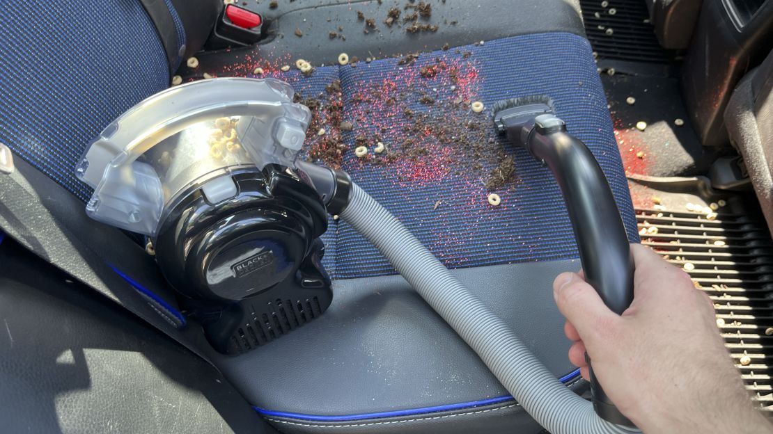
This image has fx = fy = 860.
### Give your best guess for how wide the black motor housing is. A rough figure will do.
Close to 157 mm.

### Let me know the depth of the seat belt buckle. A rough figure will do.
I'd say 1060 mm.

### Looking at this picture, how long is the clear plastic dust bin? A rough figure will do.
I'd say 182 mm.

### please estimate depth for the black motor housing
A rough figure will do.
726 mm, roughly.

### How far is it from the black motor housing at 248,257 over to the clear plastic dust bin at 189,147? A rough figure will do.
Around 104 mm.

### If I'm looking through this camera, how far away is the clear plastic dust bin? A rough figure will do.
714 mm from the camera.

